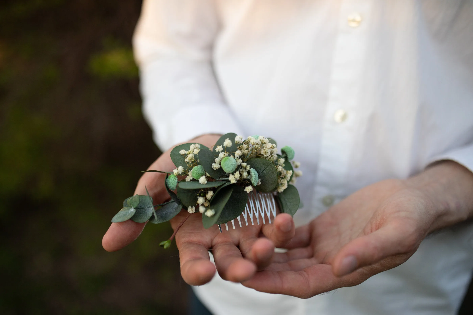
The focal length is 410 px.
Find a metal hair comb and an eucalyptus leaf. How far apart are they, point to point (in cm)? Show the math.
Metal hair comb: pixel (256, 209), depth ≈ 30.9 cm
Eucalyptus leaf: pixel (199, 185), depth ≈ 28.0 cm
Gap across the image ≈ 4.6 cm
Depth gap = 30.9 − 28.0 = 2.9 cm
Distance = √(gap across the image² + depth gap²) = √(4.6² + 2.9²) = 5.4 cm
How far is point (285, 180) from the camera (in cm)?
30.9
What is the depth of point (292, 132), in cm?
35.5
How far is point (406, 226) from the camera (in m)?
0.25
